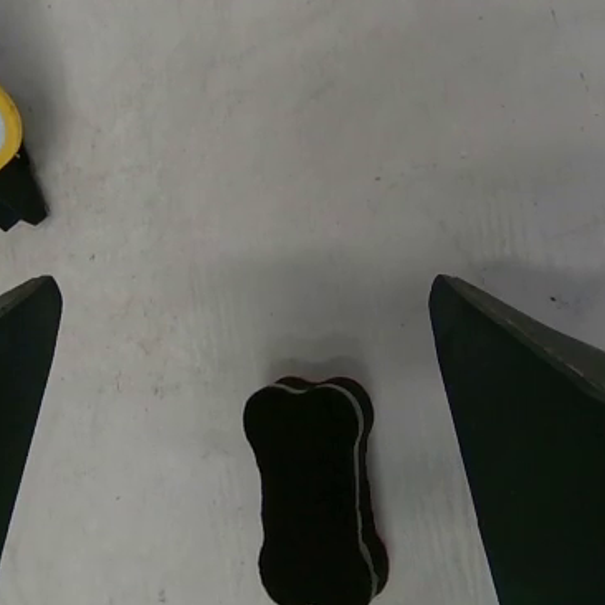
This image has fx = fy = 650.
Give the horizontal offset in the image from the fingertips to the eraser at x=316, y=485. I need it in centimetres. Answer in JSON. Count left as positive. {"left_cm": -2.3}
